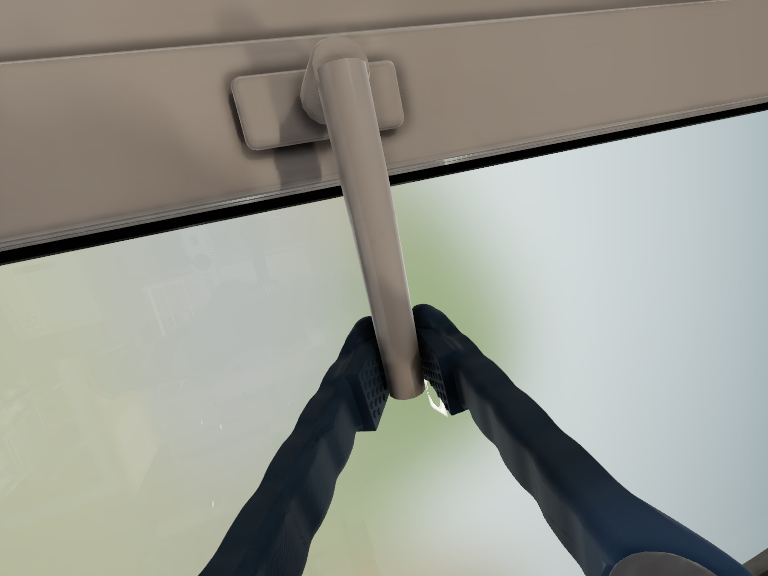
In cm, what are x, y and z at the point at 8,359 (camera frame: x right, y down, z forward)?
(-21.6, 4.1, 22.4)

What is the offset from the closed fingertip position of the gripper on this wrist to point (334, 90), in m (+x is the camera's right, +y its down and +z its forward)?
(-0.024, -0.088, -0.050)

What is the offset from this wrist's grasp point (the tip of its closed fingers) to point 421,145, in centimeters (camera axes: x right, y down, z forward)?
(1.0, -9.3, 1.2)

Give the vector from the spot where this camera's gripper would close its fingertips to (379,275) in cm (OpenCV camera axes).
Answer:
(-1.0, -2.9, -3.7)

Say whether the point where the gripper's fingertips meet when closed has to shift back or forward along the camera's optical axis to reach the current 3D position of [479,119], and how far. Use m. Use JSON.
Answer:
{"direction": "forward", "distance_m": 0.020}

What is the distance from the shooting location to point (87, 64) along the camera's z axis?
0.473 feet

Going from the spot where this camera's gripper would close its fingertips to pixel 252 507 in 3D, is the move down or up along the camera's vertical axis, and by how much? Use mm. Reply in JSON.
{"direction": "down", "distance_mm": 28}

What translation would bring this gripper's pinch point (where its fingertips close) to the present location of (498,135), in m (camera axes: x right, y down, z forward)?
(0.050, -0.102, 0.024)

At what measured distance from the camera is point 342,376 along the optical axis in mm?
137

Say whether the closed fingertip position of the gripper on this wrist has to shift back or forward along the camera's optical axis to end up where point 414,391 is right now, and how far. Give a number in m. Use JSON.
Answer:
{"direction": "back", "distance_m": 0.025}

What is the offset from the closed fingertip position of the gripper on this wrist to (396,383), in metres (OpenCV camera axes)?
(-0.003, 0.012, -0.026)

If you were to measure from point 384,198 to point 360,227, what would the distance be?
1.3 centimetres

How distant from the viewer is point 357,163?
12.9 cm

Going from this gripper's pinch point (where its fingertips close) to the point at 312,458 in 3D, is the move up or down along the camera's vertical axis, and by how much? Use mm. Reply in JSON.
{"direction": "down", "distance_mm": 23}

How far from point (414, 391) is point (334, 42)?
125 millimetres

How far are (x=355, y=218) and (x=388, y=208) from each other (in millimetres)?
12

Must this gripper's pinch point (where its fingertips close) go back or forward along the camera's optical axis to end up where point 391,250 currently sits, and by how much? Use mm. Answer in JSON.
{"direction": "back", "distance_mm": 38}

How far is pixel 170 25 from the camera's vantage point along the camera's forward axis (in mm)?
169

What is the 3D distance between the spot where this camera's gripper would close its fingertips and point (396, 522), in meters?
0.220

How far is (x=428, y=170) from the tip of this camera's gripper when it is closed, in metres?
0.109
